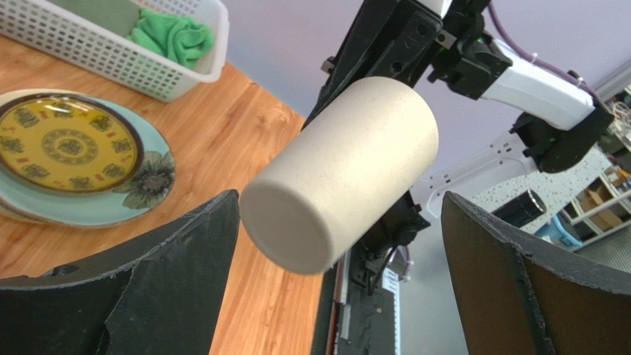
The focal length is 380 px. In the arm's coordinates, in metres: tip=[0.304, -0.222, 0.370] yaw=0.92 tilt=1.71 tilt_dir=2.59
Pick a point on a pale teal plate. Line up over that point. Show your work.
Pale teal plate: at (133, 194)
Where the gripper would land: below the picture
Error right in the picture ≈ -0.070 m
Error up in the picture ≈ 0.214 m
Picture right, in the arm's axes = (cos(yaw), sin(yaw)) = (cos(0.92), sin(0.92)) = (0.606, 0.796)
Picture up, in the arm's axes = (-sin(yaw), cos(yaw)) = (-0.796, 0.606)
Move = error right × picture right + error up × picture up = -0.070 × (0.606, 0.796) + 0.214 × (-0.796, 0.606) = (-0.213, 0.074) m
New position = tip + move = (0.304, -0.222) + (-0.213, 0.074) = (0.091, -0.148) m
Length of the move = √((-0.213)² + 0.074²) = 0.225 m
Lined up before moving (within 0.02 m)? 0.225 ≥ 0.02, so no
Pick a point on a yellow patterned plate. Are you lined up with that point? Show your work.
Yellow patterned plate: at (62, 146)
Where the gripper would land: below the picture
Error right in the picture ≈ -0.163 m
Error up in the picture ≈ 0.238 m
Picture right, in the arm's axes = (cos(yaw), sin(yaw)) = (cos(0.92), sin(0.92)) = (0.606, 0.796)
Picture up, in the arm's axes = (-sin(yaw), cos(yaw)) = (-0.796, 0.606)
Move = error right × picture right + error up × picture up = -0.163 × (0.606, 0.796) + 0.238 × (-0.796, 0.606) = (-0.288, 0.014) m
New position = tip + move = (0.304, -0.222) + (-0.288, 0.014) = (0.016, -0.208) m
Length of the move = √((-0.288)² + 0.014²) = 0.288 m
Lined up (within 0.02 m)? 0.288 ≥ 0.02, so no
